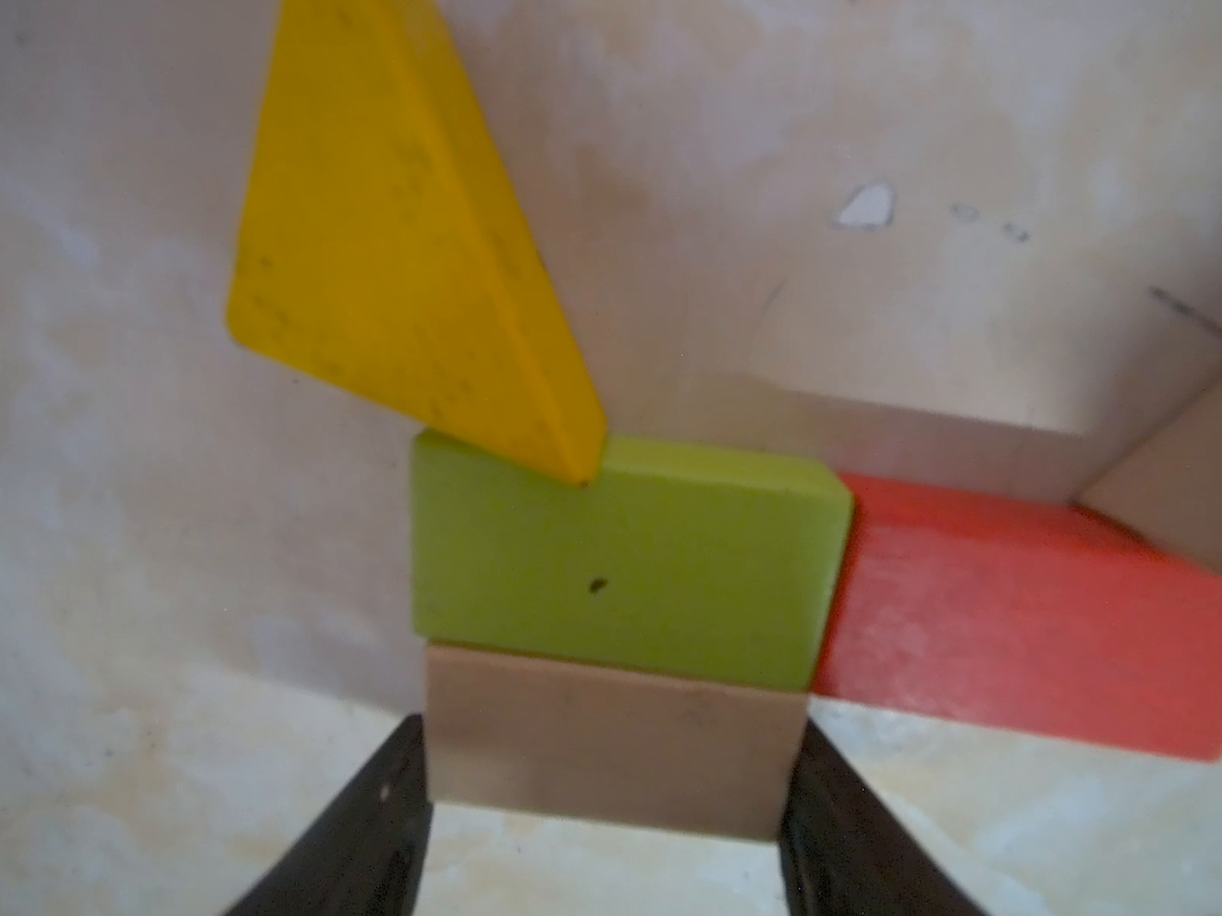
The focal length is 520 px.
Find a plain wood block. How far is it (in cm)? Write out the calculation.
Position in the image: (559, 738)
Edge pixels: (425, 720), (790, 770)
Size in pixels = √((790 − 425)² + (770 − 720)²) = 368 px
Physical size ≈ 5.8 cm
Depth = focal length × physical size ÷ size in pixels = 520 × 5.8 ÷ 368 = 8.2 cm
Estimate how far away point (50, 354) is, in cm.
8.6
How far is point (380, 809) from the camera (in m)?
0.072
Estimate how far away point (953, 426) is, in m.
0.077
